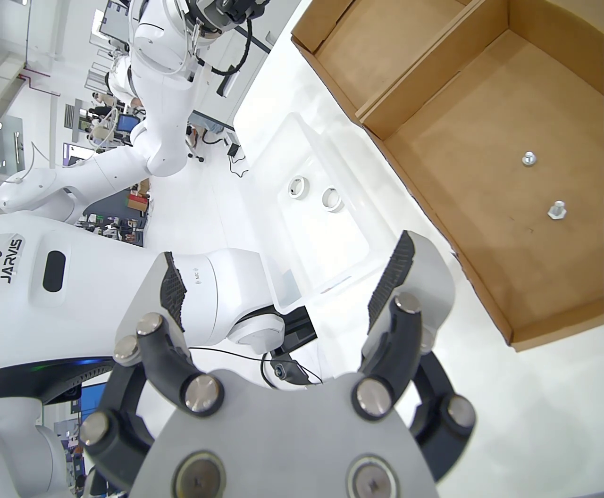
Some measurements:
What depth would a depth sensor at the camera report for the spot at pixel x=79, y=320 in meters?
It's roughly 0.316 metres from the lens.
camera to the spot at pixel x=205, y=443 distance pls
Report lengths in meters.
Looks like 0.050 metres.
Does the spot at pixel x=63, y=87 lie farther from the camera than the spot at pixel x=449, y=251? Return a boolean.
true
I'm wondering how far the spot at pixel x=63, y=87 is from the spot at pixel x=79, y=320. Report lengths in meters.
Straight line: 6.435 metres.
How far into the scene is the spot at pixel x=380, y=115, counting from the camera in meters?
Around 0.311 metres.
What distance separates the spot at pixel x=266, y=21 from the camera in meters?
Around 0.789 metres.
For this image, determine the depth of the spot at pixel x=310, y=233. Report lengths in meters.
Around 0.461 metres.
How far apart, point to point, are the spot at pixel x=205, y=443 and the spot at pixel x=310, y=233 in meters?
Approximately 0.420 metres.
